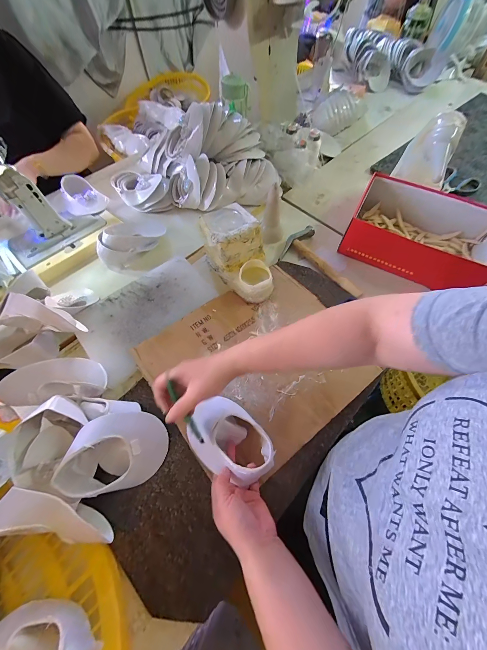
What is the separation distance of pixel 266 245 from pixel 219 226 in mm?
183

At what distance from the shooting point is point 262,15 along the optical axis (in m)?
0.689

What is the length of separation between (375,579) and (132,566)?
361mm

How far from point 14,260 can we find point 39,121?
505 mm

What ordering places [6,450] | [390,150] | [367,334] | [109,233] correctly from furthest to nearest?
[390,150], [109,233], [6,450], [367,334]

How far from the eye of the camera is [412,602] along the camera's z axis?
165mm

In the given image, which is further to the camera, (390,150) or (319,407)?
(390,150)

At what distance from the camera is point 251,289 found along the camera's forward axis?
0.542 metres

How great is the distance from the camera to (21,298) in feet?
1.430

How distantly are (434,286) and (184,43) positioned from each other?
2615mm

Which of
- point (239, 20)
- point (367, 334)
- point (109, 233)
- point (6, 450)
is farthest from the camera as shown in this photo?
point (239, 20)

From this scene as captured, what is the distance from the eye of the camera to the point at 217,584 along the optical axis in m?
0.366

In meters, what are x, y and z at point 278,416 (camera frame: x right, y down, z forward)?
(0.064, 0.168, 0.463)

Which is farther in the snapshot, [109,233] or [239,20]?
[239,20]

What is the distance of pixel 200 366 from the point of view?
350 millimetres

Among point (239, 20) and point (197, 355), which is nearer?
point (197, 355)

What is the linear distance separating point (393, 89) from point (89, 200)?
54.60 inches

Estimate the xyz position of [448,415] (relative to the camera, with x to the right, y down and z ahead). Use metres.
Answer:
(0.174, 0.077, 0.214)

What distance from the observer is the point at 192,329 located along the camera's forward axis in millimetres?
534

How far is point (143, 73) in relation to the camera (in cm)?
184.2

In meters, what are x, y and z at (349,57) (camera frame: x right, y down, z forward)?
(0.493, -1.247, 1.178)

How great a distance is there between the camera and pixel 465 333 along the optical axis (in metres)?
0.226

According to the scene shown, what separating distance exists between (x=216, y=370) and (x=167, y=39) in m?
2.694
